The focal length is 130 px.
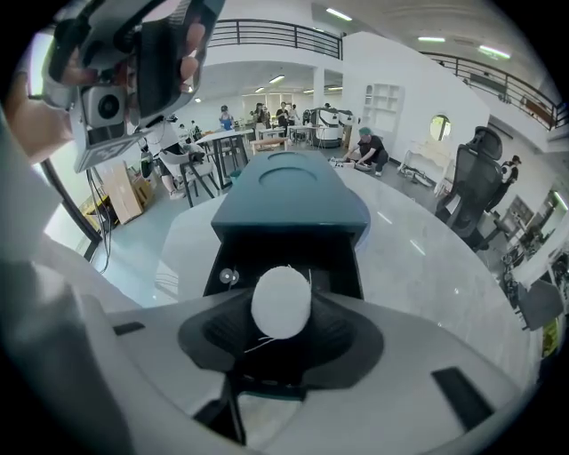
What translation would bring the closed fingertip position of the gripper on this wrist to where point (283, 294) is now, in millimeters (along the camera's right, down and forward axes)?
(7, 30, 44)

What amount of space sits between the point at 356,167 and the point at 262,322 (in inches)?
115.80

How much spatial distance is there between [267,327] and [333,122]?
172.10 inches

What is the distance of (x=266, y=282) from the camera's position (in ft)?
0.50

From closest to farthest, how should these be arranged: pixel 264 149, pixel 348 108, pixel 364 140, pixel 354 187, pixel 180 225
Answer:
pixel 180 225 < pixel 354 187 < pixel 264 149 < pixel 364 140 < pixel 348 108

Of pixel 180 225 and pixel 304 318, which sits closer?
pixel 304 318

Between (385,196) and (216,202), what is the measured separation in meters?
0.47

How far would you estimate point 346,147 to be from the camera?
361.4cm

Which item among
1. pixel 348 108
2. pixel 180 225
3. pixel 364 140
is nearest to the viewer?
pixel 180 225

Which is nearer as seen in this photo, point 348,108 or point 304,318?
point 304,318

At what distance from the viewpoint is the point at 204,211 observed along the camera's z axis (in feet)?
1.01

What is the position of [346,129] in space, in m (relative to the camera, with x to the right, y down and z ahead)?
(1.907, -2.918, 3.298)

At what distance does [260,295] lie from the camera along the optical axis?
5.95 inches

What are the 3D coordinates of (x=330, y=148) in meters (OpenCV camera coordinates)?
(1.390, -2.272, 3.506)

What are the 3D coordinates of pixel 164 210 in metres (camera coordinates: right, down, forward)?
(-1.942, -0.255, 1.764)

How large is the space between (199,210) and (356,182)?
464mm

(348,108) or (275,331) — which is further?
(348,108)

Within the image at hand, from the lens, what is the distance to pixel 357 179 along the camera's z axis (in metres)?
0.39

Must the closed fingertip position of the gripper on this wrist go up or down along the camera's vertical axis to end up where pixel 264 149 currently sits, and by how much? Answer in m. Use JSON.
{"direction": "up", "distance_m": 0.911}

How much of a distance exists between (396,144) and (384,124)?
24.45 inches

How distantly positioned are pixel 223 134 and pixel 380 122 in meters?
3.90

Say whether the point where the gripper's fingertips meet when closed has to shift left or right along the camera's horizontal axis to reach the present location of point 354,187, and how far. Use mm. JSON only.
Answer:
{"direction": "right", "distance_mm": 215}

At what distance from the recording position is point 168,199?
1.98 meters

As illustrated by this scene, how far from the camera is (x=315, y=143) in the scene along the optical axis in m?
3.64

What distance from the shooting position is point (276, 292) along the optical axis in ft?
0.50

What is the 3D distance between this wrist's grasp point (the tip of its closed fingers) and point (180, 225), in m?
0.30

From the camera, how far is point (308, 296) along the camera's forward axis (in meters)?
0.15
